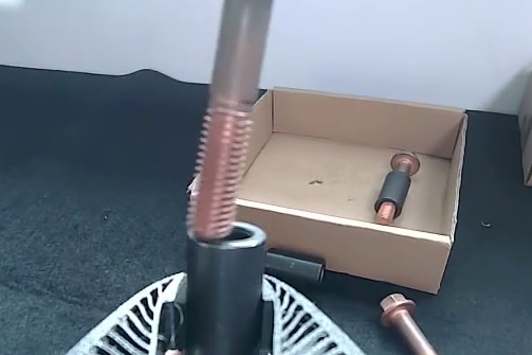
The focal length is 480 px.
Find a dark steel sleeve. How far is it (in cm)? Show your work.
Position in the image: (224, 269)
Edge pixels: (186, 299), (261, 303)
Apparent size = √((261 - 186)² + (303 - 299)²) = 75 px
True size ≈ 1.9 cm
Depth = focal length · true size / apparent size = 480 · 1.9 / 75 = 12.2 cm
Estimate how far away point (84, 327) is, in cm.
30.0
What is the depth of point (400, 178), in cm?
35.0
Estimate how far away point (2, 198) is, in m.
0.436
